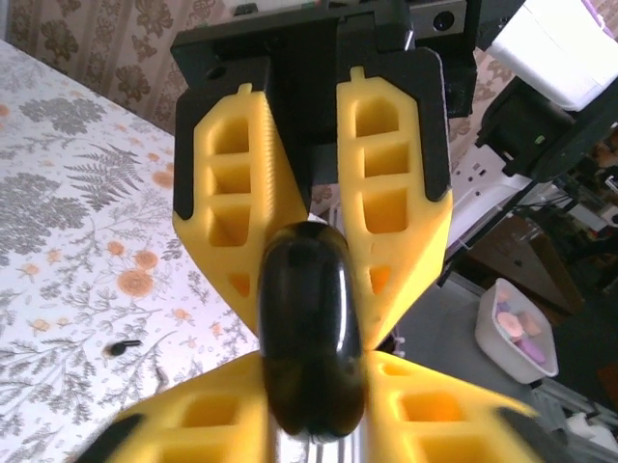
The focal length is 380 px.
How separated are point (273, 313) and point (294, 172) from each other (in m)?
0.07

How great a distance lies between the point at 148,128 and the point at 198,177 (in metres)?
0.67

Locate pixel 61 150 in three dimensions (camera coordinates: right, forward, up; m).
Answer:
(-0.360, 0.534, 0.116)

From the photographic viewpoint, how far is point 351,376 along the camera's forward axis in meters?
0.07

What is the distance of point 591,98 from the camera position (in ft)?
1.07

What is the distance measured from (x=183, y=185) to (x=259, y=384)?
5.3 centimetres

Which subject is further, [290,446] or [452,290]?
[452,290]

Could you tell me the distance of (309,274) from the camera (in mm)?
68

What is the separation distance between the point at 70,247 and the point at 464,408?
1.602ft

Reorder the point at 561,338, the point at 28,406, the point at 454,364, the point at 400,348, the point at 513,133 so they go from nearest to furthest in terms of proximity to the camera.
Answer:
1. the point at 28,406
2. the point at 513,133
3. the point at 400,348
4. the point at 454,364
5. the point at 561,338

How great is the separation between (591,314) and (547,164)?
143.7 centimetres

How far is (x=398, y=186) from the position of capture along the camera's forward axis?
8.4 cm

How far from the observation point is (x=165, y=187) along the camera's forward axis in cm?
60.0

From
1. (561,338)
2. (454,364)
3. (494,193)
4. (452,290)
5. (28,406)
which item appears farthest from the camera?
(561,338)

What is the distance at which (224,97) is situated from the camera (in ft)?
0.33

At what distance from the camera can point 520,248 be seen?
1512 millimetres

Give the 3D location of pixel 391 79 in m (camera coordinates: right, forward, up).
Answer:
(0.019, 0.091, 0.037)

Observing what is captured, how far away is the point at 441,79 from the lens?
0.289ft

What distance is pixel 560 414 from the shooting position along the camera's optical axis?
0.77 metres

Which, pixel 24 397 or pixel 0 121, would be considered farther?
pixel 0 121

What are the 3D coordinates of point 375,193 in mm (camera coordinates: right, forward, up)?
(14, 85, 9)

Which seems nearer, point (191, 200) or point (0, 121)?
point (191, 200)

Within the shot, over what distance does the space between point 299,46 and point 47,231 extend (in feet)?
1.49
